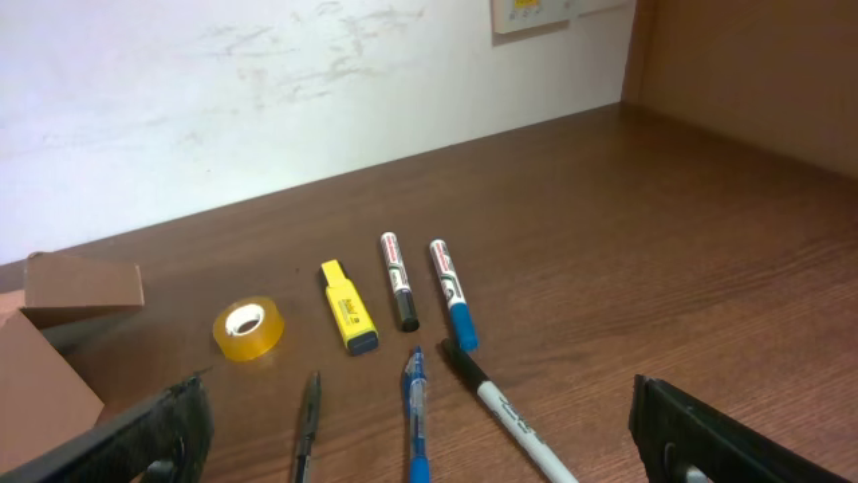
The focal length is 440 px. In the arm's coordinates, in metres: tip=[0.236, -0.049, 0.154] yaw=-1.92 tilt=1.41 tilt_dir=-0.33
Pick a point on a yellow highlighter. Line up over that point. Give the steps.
Yellow highlighter: pixel (358, 333)
Going straight down, the gripper lands: below the image
Gap right in the image ≈ -0.073 m
Gap up in the image ≈ 0.175 m
Image right, in the arm's axes = (cos(yaw), sin(yaw)) = (cos(-1.92), sin(-1.92)) = (-0.342, -0.940)
Image up, in the arm's axes = (-sin(yaw), cos(yaw)) = (0.940, -0.342)
Move = gap right · image right + gap up · image up = -0.073 · (-0.342, -0.940) + 0.175 · (0.940, -0.342) = (0.189, 0.009) m
Goal = tip + move = (0.236, -0.049) + (0.189, 0.009) = (0.425, -0.040) m
Distance to move = √(0.189² + 0.009²) = 0.189 m
Already lined up (within 0.02 m)? 0.189 ≥ 0.02, so no
